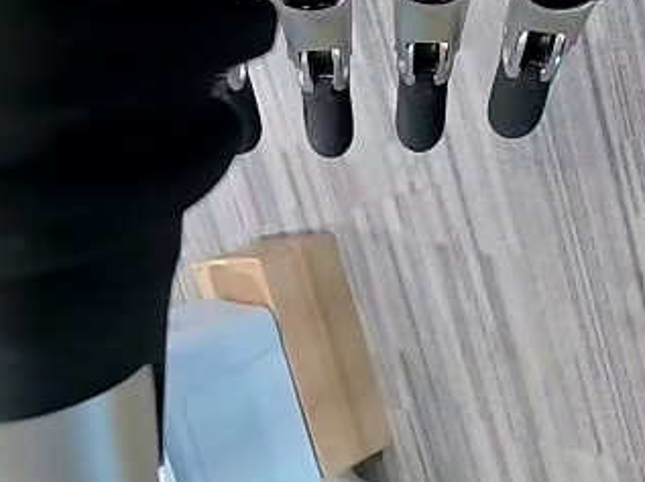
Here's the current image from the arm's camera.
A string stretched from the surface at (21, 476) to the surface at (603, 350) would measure 74.1cm.
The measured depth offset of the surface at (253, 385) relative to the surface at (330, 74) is 85.4cm.
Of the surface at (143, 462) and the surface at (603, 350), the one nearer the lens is the surface at (143, 462).
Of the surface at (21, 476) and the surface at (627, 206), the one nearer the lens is the surface at (21, 476).
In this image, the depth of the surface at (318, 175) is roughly 102.5cm.
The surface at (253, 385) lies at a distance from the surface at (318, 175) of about 34.5cm.
